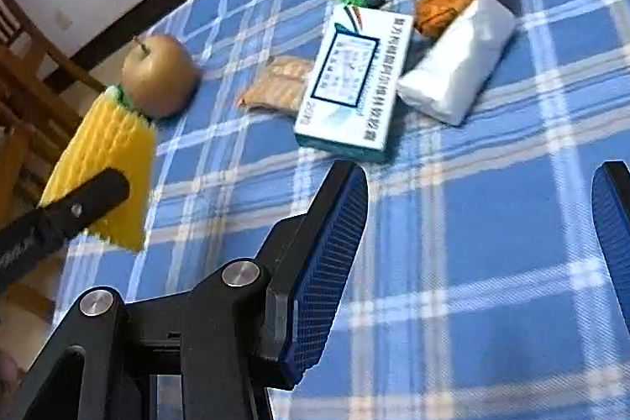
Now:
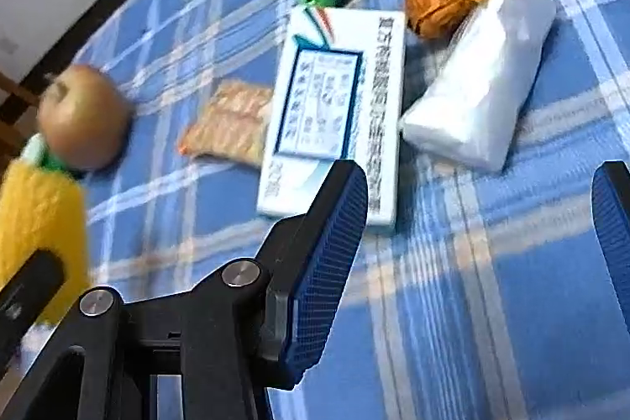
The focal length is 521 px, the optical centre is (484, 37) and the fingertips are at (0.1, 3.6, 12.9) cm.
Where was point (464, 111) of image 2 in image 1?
[438, 81]
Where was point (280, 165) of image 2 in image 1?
[313, 104]
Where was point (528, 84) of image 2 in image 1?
[488, 71]
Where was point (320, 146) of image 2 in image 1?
[341, 96]
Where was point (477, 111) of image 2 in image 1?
[447, 81]
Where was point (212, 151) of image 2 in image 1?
[264, 103]
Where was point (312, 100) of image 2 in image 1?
[341, 66]
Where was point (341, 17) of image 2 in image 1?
[369, 14]
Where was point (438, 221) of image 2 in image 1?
[413, 155]
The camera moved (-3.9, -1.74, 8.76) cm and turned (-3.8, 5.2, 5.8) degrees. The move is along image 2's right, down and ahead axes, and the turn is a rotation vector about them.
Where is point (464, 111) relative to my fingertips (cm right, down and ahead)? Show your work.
In image 1: (438, 81)
Lens distortion: small
With the camera's turn undone = (438, 81) rotated by (3.8, -5.2, -5.8) degrees = (393, 54)
Disparity in x = 393 - 464 = -71 px
Pixels from centre = 393 - 484 = -91 px
Depth = (focal length × move right - pixels from centre × move ahead) / disparity = (521 × (-3.9) - (-91) × 8.76) / (-71) = (-2031.9 - (-797.16)) / (-71) = -1234.74 / (-71) = 17.4 cm
Right of the camera = (x - centre x) × depth / focal length = (464 - 484) × 17.4 / 521 = -0.7 cm
Down from the camera = (y - centre y) × depth / focal length = (111 - 37) × 17.4 / 521 = 2.5 cm
From the fingertips = (right, down, depth) - fingertips = (-0.7, 2.5, 17.4) - (0.1, 3.6, 12.9) = (-0.8, -1.1, 4.5) cm
Between the fingers? no
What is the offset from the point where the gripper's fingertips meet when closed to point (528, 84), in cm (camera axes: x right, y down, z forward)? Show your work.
In image 1: (488, 71)
Lens distortion: small
With the camera's turn undone = (488, 71) rotated by (3.8, -5.2, -5.8) degrees = (442, 38)
Disparity in x = 442 - 528 = -86 px
Pixels from centre = 442 - 484 = -42 px
Depth = (focal length × move right - pixels from centre × move ahead) / disparity = (521 × (-3.9) - (-42) × 8.76) / (-86) = (-2031.9 - (-367.92)) / (-86) = -1663.98 / (-86) = 19.3 cm
Right of the camera = (x - centre x) × depth / focal length = (528 - 484) × 19.3 / 521 = 1.6 cm
Down from the camera = (y - centre y) × depth / focal length = (84 - 37) × 19.3 / 521 = 1.7 cm
From the fingertips = (right, down, depth) - fingertips = (1.6, 1.7, 19.3) - (0.1, 3.6, 12.9) = (1.5, -1.9, 6.4) cm
Between the fingers? no
